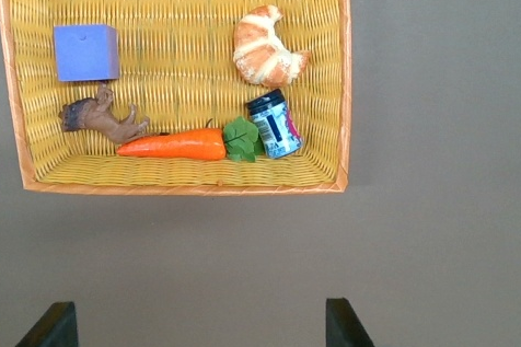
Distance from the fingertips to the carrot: 14.7 in.
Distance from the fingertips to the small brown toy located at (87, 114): 16.4 in.
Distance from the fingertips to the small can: 14.5 in.
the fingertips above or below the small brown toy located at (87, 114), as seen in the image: Below.
